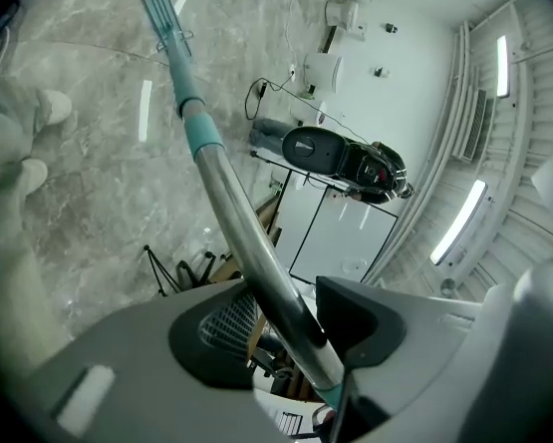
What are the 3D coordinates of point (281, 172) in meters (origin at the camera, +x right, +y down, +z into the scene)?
(0.072, -0.768, 2.253)

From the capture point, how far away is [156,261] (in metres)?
0.695

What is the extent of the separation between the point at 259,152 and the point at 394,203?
2.662 m

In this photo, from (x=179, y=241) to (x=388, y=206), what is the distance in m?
3.267

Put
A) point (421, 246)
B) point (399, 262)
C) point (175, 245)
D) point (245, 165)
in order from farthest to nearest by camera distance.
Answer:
point (399, 262) > point (421, 246) > point (245, 165) > point (175, 245)

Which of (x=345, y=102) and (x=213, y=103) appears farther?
(x=345, y=102)

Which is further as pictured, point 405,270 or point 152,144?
point 405,270

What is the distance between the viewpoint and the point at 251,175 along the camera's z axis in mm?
1637

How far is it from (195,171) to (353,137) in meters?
2.581

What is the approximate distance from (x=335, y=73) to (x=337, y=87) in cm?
37.2

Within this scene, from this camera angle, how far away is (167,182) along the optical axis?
0.699 meters

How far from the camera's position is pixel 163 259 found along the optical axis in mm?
889

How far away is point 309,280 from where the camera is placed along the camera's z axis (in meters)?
1.891

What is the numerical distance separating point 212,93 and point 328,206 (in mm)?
1434

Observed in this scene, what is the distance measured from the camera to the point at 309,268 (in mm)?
1844

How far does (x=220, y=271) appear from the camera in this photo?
5.841ft

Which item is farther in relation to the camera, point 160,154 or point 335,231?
point 335,231

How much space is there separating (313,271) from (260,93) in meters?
2.004

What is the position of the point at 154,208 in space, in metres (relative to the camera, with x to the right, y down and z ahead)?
(-0.648, -0.059, 0.686)

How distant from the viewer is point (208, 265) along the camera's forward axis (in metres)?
1.442

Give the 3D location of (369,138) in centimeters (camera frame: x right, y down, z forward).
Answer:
(162.8, -145.4, 212.8)

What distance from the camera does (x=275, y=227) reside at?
3.417 m

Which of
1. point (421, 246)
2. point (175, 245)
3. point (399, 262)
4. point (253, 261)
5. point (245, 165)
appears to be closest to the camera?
point (253, 261)
